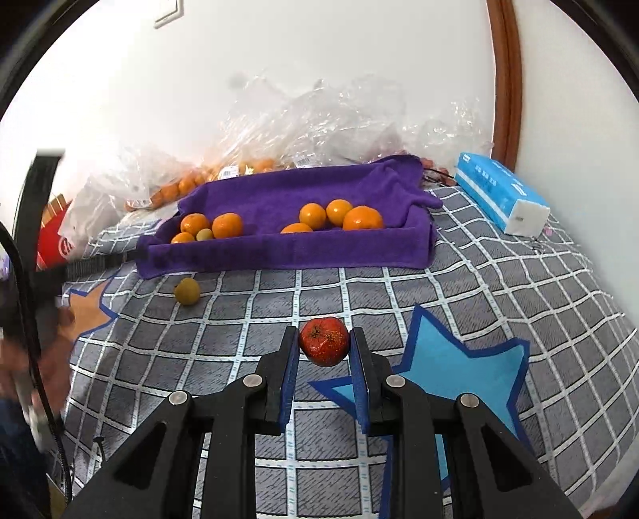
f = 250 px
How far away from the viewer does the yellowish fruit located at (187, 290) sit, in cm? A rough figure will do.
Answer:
~21 cm.
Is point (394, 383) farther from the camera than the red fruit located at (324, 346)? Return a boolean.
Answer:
False
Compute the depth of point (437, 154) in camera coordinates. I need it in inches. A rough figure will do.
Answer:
~16 in.
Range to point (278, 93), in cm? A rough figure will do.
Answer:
~36 cm.
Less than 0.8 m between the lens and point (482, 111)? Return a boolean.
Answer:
True
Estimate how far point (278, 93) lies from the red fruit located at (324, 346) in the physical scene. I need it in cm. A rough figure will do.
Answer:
~46 cm.
